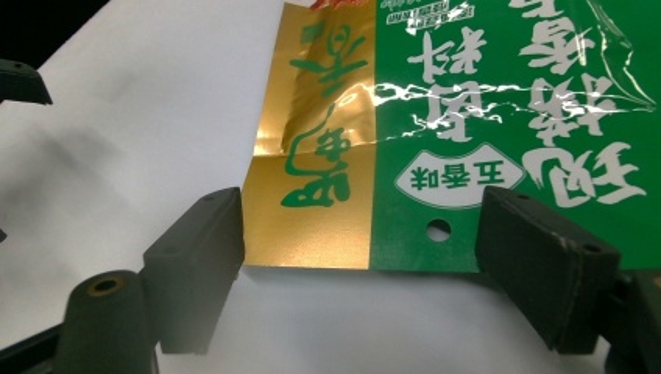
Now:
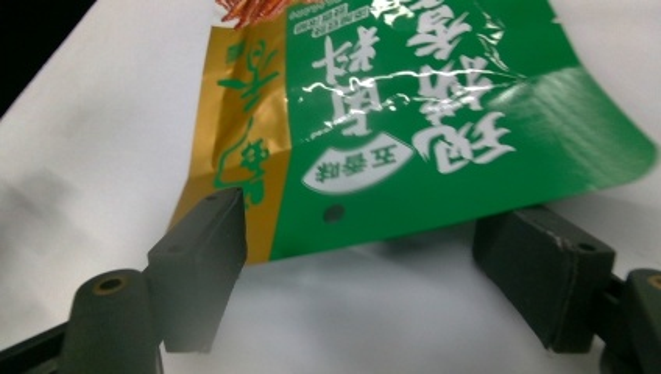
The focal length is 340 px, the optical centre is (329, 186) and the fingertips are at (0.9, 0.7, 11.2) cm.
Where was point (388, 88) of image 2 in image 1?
[494, 95]
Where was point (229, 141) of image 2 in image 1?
[305, 125]
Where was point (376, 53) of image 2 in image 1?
[482, 57]
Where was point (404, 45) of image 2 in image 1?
[516, 54]
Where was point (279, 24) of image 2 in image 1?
[368, 11]
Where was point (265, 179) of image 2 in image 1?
[349, 174]
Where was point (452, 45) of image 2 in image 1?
[572, 61]
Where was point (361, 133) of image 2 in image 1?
[460, 140]
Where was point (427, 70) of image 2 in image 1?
[542, 84]
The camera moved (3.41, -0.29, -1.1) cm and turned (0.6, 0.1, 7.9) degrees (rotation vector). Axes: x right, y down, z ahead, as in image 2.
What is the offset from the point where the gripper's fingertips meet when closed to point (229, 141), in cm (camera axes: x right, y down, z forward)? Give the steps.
In image 1: (305, 125)
Lens distortion: small
With the camera's turn undone = (305, 125) rotated by (-0.6, -0.1, -7.9) degrees = (297, 133)
Parallax in x = 297 − 229 = 68 px
Pixels from centre = 297 − 329 = -32 px
Depth = (focal length × move right − pixels from centre × move ahead) / parallax = (340 × 3.41 − (-32) × (-1.1)) / 68 = (1159.4 − 35.2) / 68 = 1124.2 / 68 = 16.5 cm
Right of the camera = (x − centre x) × depth / focal length = (229 − 329) × 16.5 / 340 = -4.9 cm
Down from the camera = (y − centre y) × depth / focal length = (141 − 186) × 16.5 / 340 = -2.2 cm
From the fingertips = (right, down, depth) − fingertips = (-4.9, -2.2, 16.5) − (0.9, 0.7, 11.2) = (-5.8, -2.9, 5.3) cm
Would the fingertips close on that exact spot? no
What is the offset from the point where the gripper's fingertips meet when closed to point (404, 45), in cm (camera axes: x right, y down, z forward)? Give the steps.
In image 1: (516, 54)
Lens distortion: small
With the camera's turn undone = (516, 54) rotated by (-0.6, -0.1, -7.9) degrees = (495, 34)
Parallax in x = 495 − 404 = 91 px
Pixels from centre = 495 − 329 = 166 px
Depth = (focal length × move right − pixels from centre × move ahead) / parallax = (340 × 3.41 − 166 × (-1.1)) / 91 = (1159.4 − (-182.6)) / 91 = 1342 / 91 = 14.7 cm
Right of the camera = (x − centre x) × depth / focal length = (404 − 329) × 14.7 / 340 = 3.2 cm
Down from the camera = (y − centre y) × depth / focal length = (45 − 186) × 14.7 / 340 = -6.1 cm
From the fingertips = (right, down, depth) − fingertips = (3.2, -6.1, 14.7) − (0.9, 0.7, 11.2) = (2.3, -6.8, 3.5) cm
Would the fingertips close on that exact spot? no
